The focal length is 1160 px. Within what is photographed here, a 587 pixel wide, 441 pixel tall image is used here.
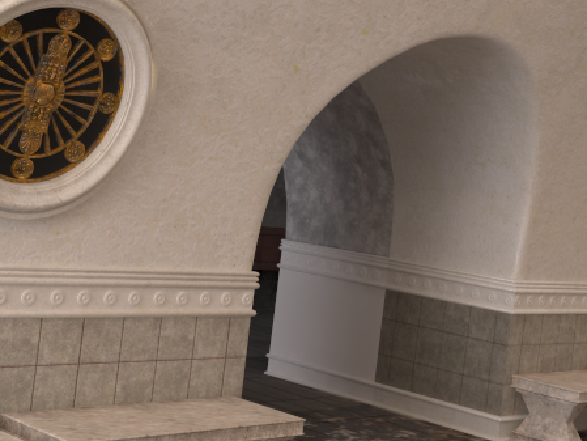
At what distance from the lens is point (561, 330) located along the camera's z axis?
30.4 feet

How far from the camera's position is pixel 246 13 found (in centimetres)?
609

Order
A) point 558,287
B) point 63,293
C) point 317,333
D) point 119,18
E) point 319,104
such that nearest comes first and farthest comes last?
point 119,18
point 63,293
point 319,104
point 558,287
point 317,333

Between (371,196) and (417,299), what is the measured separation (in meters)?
0.99

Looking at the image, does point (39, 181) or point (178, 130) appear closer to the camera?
point (39, 181)

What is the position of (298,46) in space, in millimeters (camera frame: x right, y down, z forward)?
(30, -973, 6458)

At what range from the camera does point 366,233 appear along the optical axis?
32.4ft

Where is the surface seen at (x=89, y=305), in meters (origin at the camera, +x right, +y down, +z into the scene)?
(-1.05, 0.44, 6.10)

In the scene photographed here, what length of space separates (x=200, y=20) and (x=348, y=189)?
4.25 m

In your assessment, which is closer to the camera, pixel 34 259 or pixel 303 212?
pixel 34 259

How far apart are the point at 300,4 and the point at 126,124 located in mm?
1175

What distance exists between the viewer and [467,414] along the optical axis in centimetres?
903

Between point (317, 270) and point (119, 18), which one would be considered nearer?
point (119, 18)

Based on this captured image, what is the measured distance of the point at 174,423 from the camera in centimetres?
599

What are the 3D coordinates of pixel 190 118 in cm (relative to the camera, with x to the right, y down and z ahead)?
(-55, -55, 624)

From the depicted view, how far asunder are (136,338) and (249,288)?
809 mm

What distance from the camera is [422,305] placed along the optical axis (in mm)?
9400

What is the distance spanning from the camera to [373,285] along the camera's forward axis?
9773 millimetres

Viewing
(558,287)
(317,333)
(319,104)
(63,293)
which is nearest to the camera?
(63,293)

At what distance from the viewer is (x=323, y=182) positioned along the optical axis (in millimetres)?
10233

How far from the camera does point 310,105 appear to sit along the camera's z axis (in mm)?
6767

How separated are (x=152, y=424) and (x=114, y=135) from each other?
4.79 feet

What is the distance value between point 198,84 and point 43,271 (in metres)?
1.25
